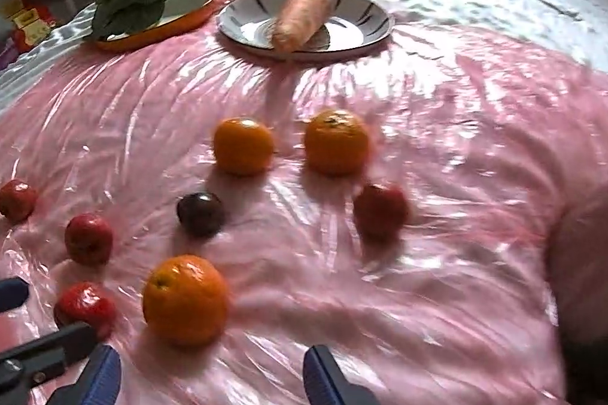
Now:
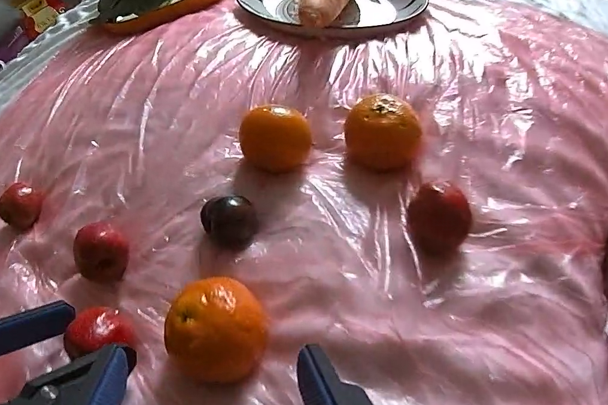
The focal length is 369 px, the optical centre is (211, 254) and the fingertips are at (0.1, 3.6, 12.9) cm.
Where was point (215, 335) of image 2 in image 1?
[184, 299]
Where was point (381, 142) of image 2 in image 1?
[333, 150]
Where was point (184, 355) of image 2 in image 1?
[158, 318]
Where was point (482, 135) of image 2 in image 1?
[426, 143]
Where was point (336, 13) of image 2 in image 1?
[305, 39]
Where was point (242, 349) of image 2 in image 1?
[207, 314]
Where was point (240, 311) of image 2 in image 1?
[207, 282]
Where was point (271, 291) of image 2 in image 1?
[234, 271]
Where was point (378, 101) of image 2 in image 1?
[331, 115]
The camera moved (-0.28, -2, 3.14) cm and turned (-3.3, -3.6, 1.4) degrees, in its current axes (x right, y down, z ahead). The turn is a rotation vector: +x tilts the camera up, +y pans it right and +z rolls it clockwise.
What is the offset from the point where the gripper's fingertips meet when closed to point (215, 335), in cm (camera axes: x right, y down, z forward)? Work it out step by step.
Same point in image 1: (184, 299)
Lens distortion: small
Corrected for the turn = (184, 299) rotated by (3.3, 3.6, -1.4) degrees = (208, 278)
Shift in y = 278 - 335 = -57 px
Pixels from centre = 278 - 254 = 24 px
Depth = (focal length * move down - pixels from centre * move ahead) / shift = (369 * (-2) - 24 * 3.14) / (-57) = (-738 - 75.36) / (-57) = -813.36 / (-57) = 14.3 cm
Right of the camera = (x - centre x) * depth / focal length = (215 - 211) * 14.3 / 369 = 0.2 cm
Down from the camera = (y - centre y) * depth / focal length = (335 - 254) * 14.3 / 369 = 3.1 cm
From the fingertips = (right, down, depth) - fingertips = (0.2, 3.1, 14.3) - (0.1, 3.6, 12.9) = (0.1, -0.5, 1.4) cm
Between the fingers? maybe
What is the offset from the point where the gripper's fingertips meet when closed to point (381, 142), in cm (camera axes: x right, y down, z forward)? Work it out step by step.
Same point in image 1: (333, 150)
Lens distortion: too large to triangulate
Depth: about 17.0 cm
Right of the camera: about 8.8 cm
Down from the camera: about -5.8 cm
From the fingertips = (right, down, depth) - fingertips = (8.8, -5.8, 17.0) - (0.1, 3.6, 12.9) = (8.7, -9.4, 4.1) cm
Between the fingers? no
